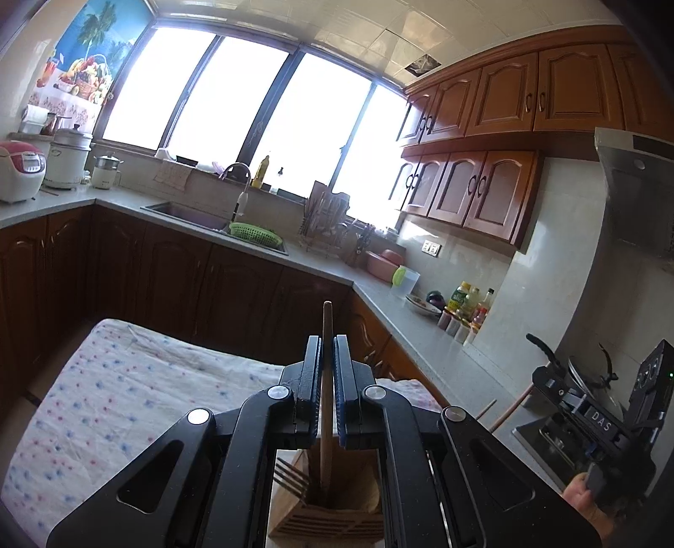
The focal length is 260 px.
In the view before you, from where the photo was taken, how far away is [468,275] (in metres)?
1.26

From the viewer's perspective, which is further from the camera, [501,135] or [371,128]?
[371,128]

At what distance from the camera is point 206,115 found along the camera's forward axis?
148.8 cm

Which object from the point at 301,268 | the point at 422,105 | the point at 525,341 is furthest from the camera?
the point at 422,105

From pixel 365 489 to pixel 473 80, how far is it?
1661mm

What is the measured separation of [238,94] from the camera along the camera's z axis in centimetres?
148.8

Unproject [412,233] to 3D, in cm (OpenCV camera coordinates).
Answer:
(68.0, -33.5, 191.0)

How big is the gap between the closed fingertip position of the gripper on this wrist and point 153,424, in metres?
0.31

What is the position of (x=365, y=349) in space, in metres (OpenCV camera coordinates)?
(0.166, 0.295, 1.027)

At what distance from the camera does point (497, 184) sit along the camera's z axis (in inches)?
34.86

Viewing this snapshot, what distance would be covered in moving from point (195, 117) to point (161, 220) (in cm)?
103.9

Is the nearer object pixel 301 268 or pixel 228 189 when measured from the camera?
pixel 301 268

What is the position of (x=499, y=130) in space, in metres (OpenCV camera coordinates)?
(0.723, -0.602, 0.767)

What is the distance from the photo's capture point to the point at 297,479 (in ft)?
0.49

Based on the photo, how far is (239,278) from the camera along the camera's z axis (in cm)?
117.9

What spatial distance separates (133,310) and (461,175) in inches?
71.83

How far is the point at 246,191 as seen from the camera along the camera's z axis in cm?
146.3

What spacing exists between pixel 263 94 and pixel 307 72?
1.271ft

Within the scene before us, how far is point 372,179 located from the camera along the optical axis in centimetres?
191.3

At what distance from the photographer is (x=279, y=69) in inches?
58.09

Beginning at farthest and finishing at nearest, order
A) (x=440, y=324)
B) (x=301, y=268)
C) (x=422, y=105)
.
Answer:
1. (x=422, y=105)
2. (x=301, y=268)
3. (x=440, y=324)

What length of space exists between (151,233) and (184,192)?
1.852 ft

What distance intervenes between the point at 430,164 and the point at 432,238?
1.667 ft

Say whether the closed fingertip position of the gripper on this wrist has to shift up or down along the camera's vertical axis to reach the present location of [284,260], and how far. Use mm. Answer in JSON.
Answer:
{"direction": "up", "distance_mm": 112}

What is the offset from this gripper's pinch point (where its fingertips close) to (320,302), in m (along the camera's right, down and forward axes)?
(-0.020, 0.094, 1.179)

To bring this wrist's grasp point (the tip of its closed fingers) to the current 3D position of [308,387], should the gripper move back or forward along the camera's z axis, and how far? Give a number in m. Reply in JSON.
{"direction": "back", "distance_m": 0.051}
